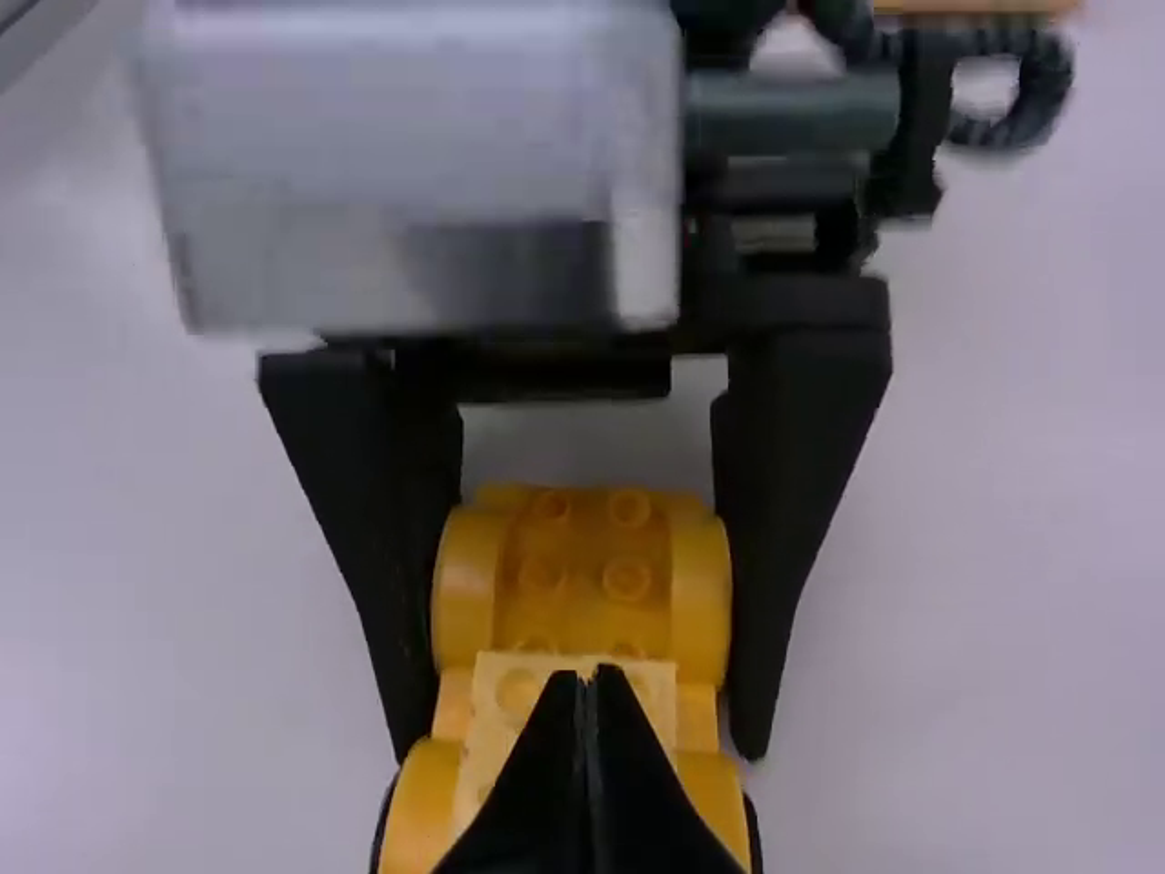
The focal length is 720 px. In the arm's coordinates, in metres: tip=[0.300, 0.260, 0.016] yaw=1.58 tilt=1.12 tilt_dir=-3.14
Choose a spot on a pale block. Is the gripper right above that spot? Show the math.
Pale block: pixel (496, 701)
Where the gripper would land: (592, 799)
Gap right in the image: about -0.015 m
Gap up in the image: about 0.006 m
Image right, in the arm's axes = (cos(yaw), sin(yaw)) = (cos(1.58), sin(1.58)) = (-0.009, 1.000)
Image up, in the arm's axes = (-sin(yaw), cos(yaw)) = (-1.000, -0.009)
Move = gap right * image right + gap up * image up = -0.015 * (-0.009, 1.000) + 0.006 * (-1.000, -0.009) = (-0.006, -0.015) m
Target = tip + move = (0.300, 0.260) + (-0.006, -0.015) = (0.294, 0.245) m
Length of the move = sqrt((-0.006)^2 + (-0.015)^2) = 0.016 m
Lined up (within 0.02 m)? 0.016 < 0.02, so yes
